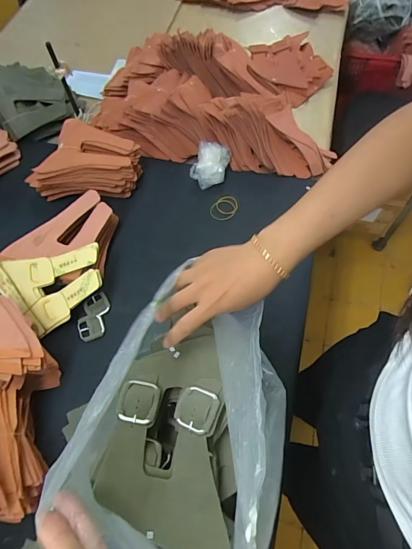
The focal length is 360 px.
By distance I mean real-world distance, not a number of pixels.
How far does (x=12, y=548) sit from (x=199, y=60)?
0.968 m

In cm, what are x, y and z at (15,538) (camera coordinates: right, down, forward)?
(-26.7, 36.9, 50.0)

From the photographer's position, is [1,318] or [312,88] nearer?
[1,318]

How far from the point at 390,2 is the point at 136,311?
132.3 cm

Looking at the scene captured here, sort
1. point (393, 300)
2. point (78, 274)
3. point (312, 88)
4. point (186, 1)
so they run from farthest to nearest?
point (393, 300) → point (186, 1) → point (312, 88) → point (78, 274)

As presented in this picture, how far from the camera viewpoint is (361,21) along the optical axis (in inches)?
47.30

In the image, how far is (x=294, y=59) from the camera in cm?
91.1

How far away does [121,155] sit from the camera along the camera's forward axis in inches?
28.44

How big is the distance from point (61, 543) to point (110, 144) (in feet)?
2.250

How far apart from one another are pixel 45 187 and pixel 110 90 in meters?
0.340

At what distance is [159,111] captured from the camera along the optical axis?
75.2cm

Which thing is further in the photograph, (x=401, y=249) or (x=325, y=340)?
(x=401, y=249)

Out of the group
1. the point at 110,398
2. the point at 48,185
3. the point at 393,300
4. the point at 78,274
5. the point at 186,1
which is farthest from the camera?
the point at 393,300

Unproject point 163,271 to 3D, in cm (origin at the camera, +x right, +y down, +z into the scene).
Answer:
(-8.8, -0.7, 74.0)

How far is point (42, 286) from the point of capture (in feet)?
2.015

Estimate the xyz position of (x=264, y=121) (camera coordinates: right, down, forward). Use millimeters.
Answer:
(120, -317, 737)

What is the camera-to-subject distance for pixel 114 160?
714mm

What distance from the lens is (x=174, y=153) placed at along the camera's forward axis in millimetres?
836

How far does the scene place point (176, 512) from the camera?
14.21 inches

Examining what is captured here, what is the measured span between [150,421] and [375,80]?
1.429 meters

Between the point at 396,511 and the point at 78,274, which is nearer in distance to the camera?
the point at 396,511

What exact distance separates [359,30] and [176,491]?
1.470 metres

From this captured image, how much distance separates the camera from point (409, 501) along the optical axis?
1.000 feet
